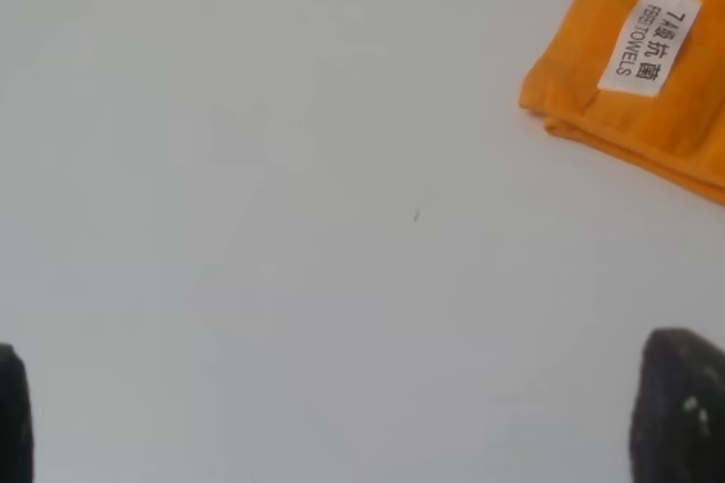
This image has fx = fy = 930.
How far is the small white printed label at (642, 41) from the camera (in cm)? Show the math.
Real size ≈ 3.1 cm
Edges: (621, 31), (675, 57)
Size in the image = √((675 − 621)² + (57 − 31)²) = 60 px
Depth = focal length × real size ÷ size in the image = 930 × 3.1 ÷ 60 = 48.0 cm
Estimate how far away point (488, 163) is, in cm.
47.4
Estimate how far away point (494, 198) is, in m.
0.459
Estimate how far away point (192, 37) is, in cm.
54.9
